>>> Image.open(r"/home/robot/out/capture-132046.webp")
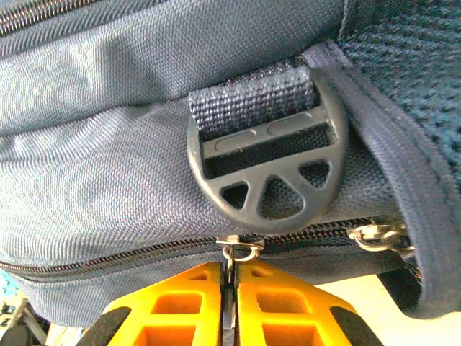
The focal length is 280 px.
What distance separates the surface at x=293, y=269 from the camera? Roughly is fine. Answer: 4 inches
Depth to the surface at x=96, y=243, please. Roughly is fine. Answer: 3 inches
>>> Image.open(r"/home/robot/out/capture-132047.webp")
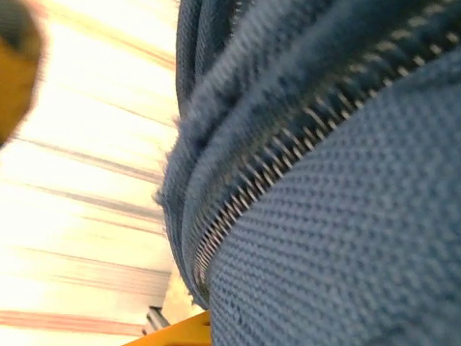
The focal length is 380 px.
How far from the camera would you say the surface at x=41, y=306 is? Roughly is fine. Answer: 27 inches
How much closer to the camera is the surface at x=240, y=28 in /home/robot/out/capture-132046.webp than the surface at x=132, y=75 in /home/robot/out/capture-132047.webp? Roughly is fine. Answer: 25 inches
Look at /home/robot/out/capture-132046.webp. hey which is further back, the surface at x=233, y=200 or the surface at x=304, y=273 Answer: the surface at x=304, y=273
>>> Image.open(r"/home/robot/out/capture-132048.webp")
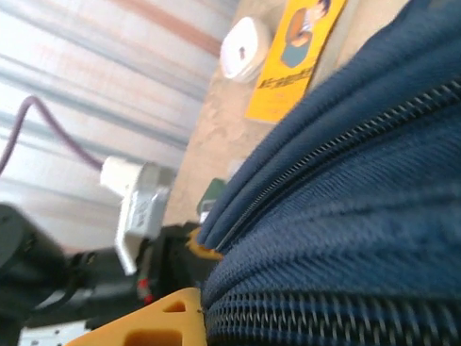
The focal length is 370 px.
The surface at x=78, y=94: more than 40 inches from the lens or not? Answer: no
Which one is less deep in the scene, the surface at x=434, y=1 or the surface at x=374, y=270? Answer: the surface at x=374, y=270
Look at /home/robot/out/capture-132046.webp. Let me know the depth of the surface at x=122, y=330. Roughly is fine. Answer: 2 inches
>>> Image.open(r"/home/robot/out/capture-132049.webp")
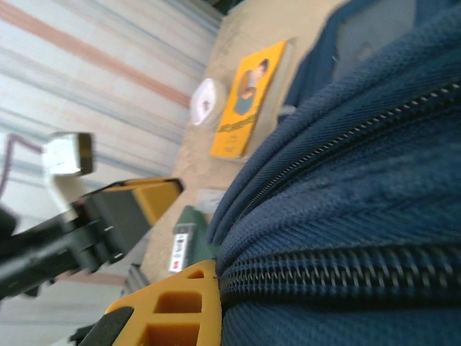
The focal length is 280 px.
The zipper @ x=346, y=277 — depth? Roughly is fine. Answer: 2 inches
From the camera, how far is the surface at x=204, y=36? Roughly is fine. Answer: 31 inches
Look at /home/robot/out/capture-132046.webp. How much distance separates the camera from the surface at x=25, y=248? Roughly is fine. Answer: 4 inches
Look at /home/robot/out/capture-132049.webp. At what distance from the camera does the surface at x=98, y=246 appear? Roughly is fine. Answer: 10 inches
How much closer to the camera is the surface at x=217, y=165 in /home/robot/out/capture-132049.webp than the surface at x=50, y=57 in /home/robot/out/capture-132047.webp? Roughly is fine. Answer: 4 inches
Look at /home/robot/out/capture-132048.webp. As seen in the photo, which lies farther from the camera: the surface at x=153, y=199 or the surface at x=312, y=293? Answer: the surface at x=153, y=199
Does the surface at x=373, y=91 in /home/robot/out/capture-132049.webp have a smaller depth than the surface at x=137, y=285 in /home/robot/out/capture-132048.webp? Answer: yes
